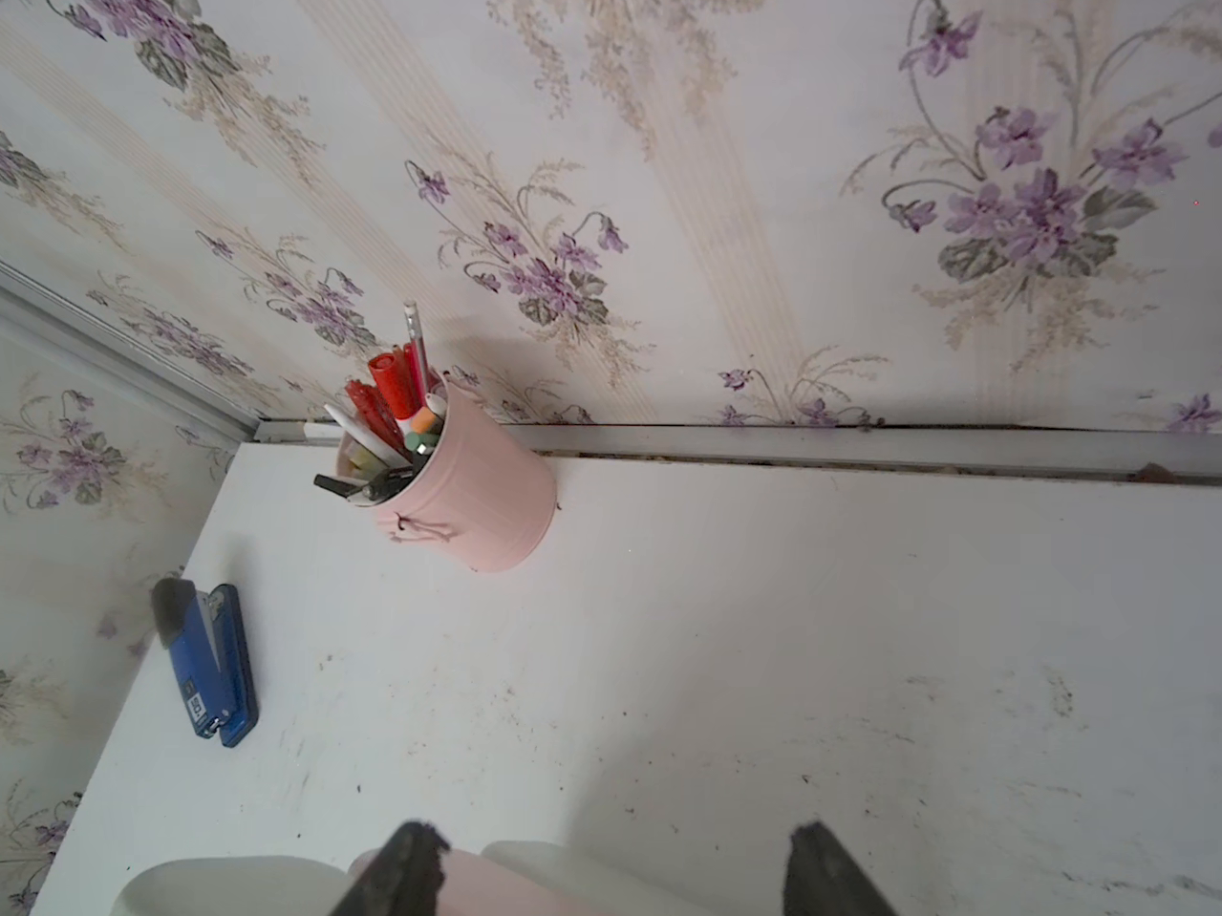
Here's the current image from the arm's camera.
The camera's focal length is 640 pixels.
(1) Say someone nudges the blue stapler straight away from the middle of the picture. Would it slide left or right?
Solution: left
(2) Suppose the blue stapler gets bumped leftward in the photo. Does that move it toward the centre?
Solution: no
